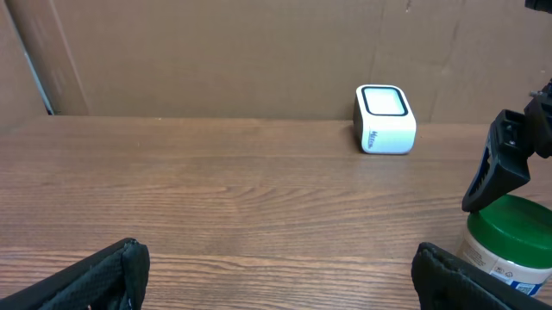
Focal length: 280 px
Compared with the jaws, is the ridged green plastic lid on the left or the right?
right

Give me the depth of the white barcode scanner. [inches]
18.6

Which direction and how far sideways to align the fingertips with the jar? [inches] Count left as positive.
-7.0

